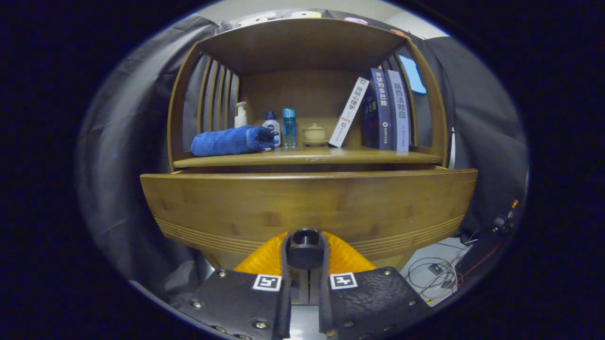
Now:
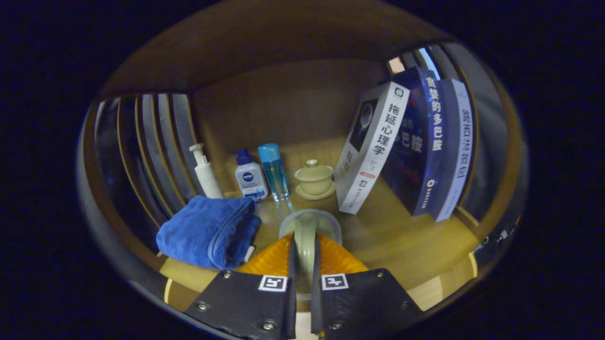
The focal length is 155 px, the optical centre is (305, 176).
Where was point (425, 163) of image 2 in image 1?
[378, 113]
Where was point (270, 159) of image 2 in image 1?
[288, 116]
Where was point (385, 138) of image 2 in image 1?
[355, 101]
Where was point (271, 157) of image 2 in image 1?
[289, 115]
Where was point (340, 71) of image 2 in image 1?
[339, 79]
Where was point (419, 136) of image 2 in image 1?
[374, 101]
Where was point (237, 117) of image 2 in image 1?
[270, 97]
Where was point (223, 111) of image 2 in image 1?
[262, 92]
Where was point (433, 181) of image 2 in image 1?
[386, 123]
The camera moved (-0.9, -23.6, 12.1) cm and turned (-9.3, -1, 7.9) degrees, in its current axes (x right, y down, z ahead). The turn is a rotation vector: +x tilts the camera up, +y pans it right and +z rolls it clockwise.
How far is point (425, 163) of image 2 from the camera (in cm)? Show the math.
Match in image 1: (378, 113)
Lens distortion: too large to triangulate
Estimated depth ~ 16.7 cm
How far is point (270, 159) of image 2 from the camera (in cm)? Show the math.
Match in image 1: (288, 116)
Lens distortion: too large to triangulate
Estimated depth ~ 28.6 cm
